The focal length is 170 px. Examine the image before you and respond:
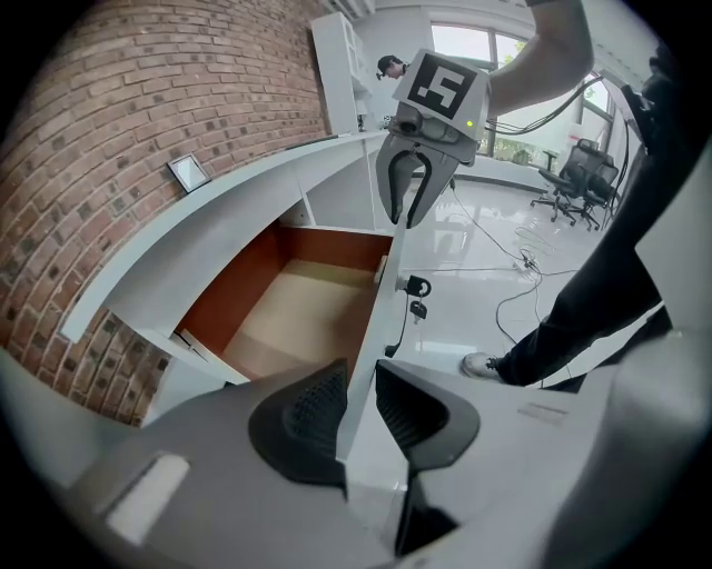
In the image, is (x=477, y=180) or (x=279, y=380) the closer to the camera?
(x=279, y=380)

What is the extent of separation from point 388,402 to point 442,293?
86.4 cm

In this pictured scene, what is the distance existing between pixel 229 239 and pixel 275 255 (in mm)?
196

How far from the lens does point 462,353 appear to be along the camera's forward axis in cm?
61.2

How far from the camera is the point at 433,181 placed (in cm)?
17.2

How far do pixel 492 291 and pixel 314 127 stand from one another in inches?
66.23

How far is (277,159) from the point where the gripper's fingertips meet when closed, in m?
0.22

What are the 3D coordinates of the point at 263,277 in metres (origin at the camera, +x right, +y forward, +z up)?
(-0.207, 0.333, 0.006)

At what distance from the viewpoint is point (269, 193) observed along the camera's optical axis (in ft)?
0.71

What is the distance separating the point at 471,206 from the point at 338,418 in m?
2.06

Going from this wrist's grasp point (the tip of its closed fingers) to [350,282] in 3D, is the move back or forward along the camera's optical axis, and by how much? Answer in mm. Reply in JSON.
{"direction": "forward", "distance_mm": 212}

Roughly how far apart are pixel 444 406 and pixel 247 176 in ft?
0.69

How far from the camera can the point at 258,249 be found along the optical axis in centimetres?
31.9

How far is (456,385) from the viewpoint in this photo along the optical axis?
6.1 centimetres

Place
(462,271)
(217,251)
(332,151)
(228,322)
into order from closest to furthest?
(217,251), (228,322), (332,151), (462,271)

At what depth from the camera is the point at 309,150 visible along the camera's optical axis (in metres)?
0.20

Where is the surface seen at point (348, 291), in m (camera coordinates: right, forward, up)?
(-0.019, 0.307, -0.022)

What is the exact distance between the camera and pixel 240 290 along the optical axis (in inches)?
11.04

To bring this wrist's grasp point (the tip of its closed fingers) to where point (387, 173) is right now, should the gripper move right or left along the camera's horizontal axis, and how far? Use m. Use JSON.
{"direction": "right", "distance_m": 0.029}

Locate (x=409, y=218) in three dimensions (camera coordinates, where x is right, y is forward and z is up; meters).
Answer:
(0.066, 0.207, 0.081)

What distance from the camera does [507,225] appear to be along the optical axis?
3.972 ft

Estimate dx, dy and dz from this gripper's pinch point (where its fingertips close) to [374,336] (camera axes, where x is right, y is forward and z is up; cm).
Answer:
(0.3, 0.4, 1.4)

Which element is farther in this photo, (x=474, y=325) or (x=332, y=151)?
(x=474, y=325)

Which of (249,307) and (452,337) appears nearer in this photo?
(249,307)

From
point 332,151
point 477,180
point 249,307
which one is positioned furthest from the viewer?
point 477,180

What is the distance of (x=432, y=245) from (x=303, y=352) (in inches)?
45.06

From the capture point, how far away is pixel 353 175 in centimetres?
67.2
